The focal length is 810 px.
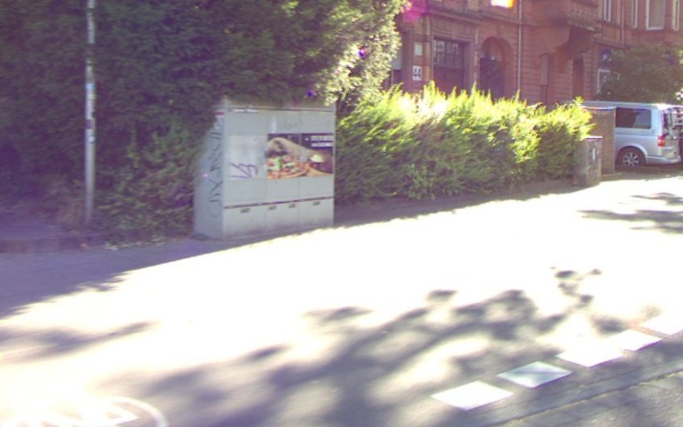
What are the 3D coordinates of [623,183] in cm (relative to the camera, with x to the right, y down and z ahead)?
(599, -67, 1827)

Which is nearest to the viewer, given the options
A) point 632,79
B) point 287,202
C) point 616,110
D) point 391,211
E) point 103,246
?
point 103,246

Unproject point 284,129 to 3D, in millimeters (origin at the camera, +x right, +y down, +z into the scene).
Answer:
(-695, -954, 9566)

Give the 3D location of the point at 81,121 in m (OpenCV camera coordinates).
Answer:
(-2.87, -0.97, 8.62)

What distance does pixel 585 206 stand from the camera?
13.6 m

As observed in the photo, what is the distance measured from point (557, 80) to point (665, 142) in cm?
814

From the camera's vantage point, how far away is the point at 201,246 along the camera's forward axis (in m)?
8.42

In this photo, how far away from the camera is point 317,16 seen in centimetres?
951

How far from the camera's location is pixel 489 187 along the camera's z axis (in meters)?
14.4

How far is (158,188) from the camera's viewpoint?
8.81 m

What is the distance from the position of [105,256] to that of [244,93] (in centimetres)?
236

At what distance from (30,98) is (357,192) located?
489 cm

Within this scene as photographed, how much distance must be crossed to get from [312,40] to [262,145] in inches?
53.3

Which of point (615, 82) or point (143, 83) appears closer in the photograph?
point (143, 83)

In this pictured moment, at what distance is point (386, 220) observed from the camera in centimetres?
1088

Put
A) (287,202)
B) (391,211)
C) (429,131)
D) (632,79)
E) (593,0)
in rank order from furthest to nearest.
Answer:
(593,0) → (632,79) → (429,131) → (391,211) → (287,202)

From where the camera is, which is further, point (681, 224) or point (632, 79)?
point (632, 79)

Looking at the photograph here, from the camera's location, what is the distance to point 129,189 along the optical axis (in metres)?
8.80

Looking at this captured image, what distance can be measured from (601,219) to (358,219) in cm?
359

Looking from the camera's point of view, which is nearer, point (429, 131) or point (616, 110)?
point (429, 131)

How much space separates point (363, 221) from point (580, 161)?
9.00m

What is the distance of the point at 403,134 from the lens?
12.3 m

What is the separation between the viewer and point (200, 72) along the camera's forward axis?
337 inches
